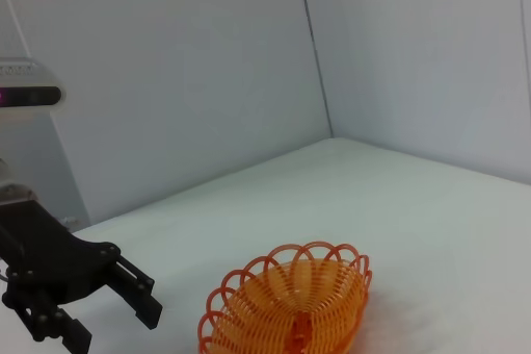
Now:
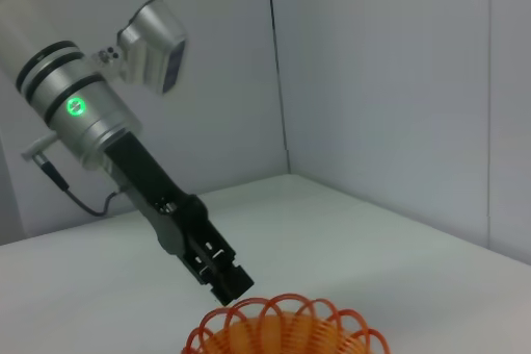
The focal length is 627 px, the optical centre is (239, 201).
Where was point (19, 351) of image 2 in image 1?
[105, 327]
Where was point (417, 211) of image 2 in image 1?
[463, 158]
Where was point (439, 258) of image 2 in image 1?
[488, 200]
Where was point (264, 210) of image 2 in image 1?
[312, 176]
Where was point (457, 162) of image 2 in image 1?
[498, 105]
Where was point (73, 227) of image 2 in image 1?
[133, 213]
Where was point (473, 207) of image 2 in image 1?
[518, 147]
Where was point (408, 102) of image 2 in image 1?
[443, 52]
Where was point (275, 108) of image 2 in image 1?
[312, 75]
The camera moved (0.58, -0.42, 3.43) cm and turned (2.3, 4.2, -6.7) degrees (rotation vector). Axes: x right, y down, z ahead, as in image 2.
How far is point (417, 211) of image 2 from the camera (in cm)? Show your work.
In image 1: (463, 158)
Lens distortion: small
Without the rotation = (463, 158) rotated by (-2.3, -4.2, 6.7) degrees = (414, 207)
Shift in y = 207 - 211 = -4 px, too small to triangulate
Depth by eye ≈ 72.0 cm
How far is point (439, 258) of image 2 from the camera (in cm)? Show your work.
In image 1: (488, 200)
Lens distortion: small
Without the rotation = (488, 200) rotated by (-2.3, -4.2, 6.7) degrees = (434, 251)
Shift in y = 251 - 258 = -7 px, too small to triangulate
Depth by eye ≈ 61.8 cm
